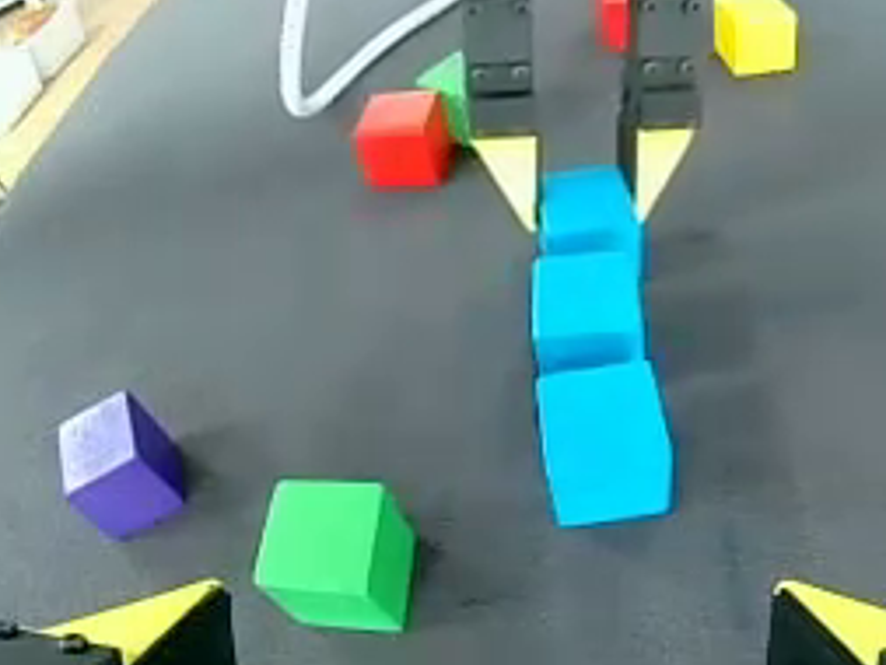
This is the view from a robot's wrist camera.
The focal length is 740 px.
1. For this photo, is the yellow cube @ [758, 29] or the green cube @ [337, 551] closer to the camera?
The green cube is in front.
2. Let's figure out how wide the blue cube @ [611, 456] is.
2.9 cm, roughly.
3. Depth comparison between the red cube @ [400, 134] and the purple cube @ [120, 456]: which is farther?
The red cube is further.
4. please estimate depth for the blue cube @ [611, 456]
Around 17.2 cm.
